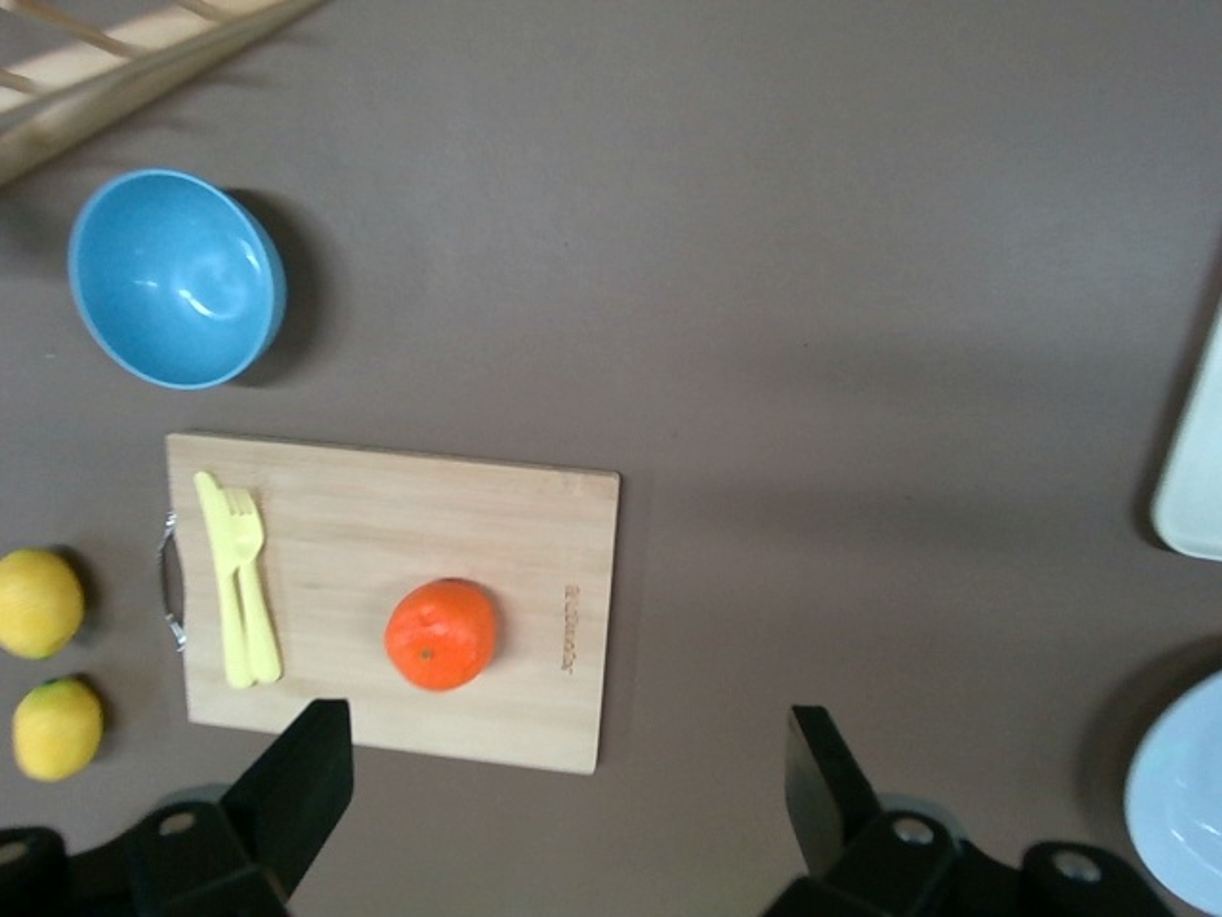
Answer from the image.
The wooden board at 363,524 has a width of 0.326 metres.
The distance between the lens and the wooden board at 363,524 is 0.539 metres.
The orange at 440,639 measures 0.076 metres across.
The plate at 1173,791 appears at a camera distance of 0.525 metres.
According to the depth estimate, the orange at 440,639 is 0.493 metres from the camera.
